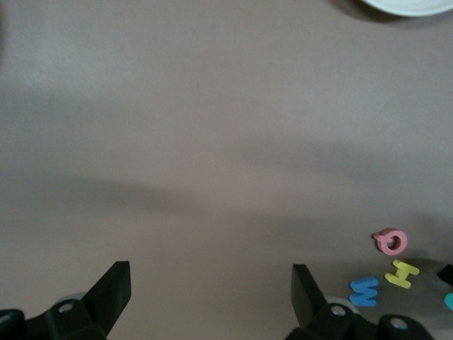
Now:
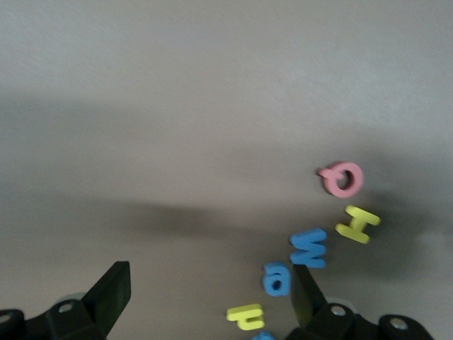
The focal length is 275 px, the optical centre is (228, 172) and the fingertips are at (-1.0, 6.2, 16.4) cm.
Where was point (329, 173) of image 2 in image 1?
[382, 238]
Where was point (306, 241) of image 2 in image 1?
[362, 287]
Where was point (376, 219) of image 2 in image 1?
[417, 270]
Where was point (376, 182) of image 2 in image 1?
[418, 245]
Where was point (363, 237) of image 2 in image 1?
[406, 284]
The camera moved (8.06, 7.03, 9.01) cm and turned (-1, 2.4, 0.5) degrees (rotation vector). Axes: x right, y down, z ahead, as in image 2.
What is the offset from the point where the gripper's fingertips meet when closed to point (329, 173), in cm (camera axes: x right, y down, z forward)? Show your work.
Same point in image 1: (382, 238)
Lens distortion: small
Corrected for the turn = (382, 238) rotated by (1, -2.4, -0.5) degrees = (367, 230)
Parallax in y = 230 - 173 = 57 px
Pixels from centre = 230 - 172 = 58 px
Depth = (focal length × move down - pixels from centre × move ahead) / parallax = (275 × 7.03 - 58 × 9.01) / 57 = (1933.25 - 522.58) / 57 = 1410.67 / 57 = 24.7 cm
Right of the camera = (x - centre x) × depth / focal length = (329 - 228) × 24.7 / 275 = 9.1 cm
Down from the camera = (y - centre y) × depth / focal length = (173 - 172) × 24.7 / 275 = 0.1 cm
Offset = (right, down, depth) - fingertips = (9.1, 0.1, 24.7) - (-1.0, 6.2, 16.4) = (10.1, -6.1, 8.3) cm
Between the fingers? no
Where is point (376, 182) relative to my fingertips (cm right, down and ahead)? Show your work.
Same point in image 1: (418, 245)
Lens distortion: small
Corrected for the turn = (418, 245) rotated by (1, -2.4, -0.5) degrees = (401, 236)
Parallax in y = 236 - 182 = 54 px
Pixels from centre = 236 - 172 = 64 px
Depth = (focal length × move down - pixels from centre × move ahead) / parallax = (275 × 7.03 - 64 × 9.01) / 54 = (1933.25 - 576.64) / 54 = 1356.61 / 54 = 25.1 cm
Right of the camera = (x - centre x) × depth / focal length = (376 - 228) × 25.1 / 275 = 13.5 cm
Down from the camera = (y - centre y) × depth / focal length = (182 - 172) × 25.1 / 275 = 0.9 cm
Offset = (right, down, depth) - fingertips = (13.5, 0.9, 25.1) - (-1.0, 6.2, 16.4) = (14.5, -5.3, 8.7) cm
Between the fingers? no
